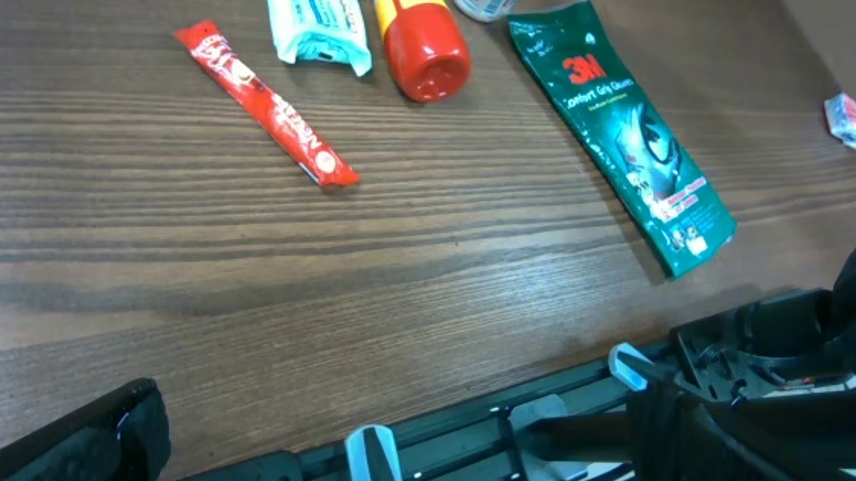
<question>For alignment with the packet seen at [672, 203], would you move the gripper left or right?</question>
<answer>right</answer>
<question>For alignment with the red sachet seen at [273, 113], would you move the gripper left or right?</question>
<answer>left</answer>
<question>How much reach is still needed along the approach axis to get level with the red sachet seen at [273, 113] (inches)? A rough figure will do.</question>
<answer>approximately 10 in</answer>
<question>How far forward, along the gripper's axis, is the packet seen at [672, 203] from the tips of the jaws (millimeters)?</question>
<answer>approximately 351 mm</answer>
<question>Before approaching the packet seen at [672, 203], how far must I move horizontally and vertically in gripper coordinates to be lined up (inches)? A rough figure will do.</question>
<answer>right: 10 in and down: 4 in</answer>
